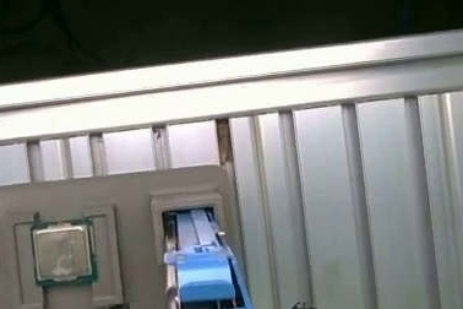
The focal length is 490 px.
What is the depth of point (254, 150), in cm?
30.4
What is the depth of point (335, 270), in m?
0.304
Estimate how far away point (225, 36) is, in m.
1.130
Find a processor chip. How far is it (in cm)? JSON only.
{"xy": [64, 255], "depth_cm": 28.4}
